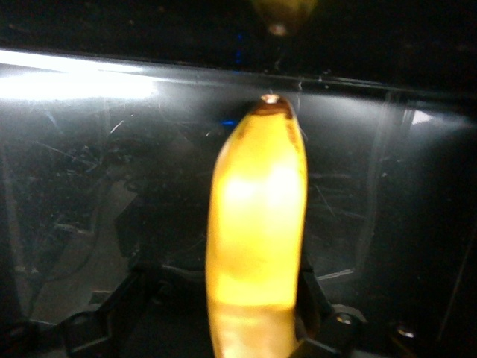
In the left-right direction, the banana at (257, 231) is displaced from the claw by 0.7 inches to the right.
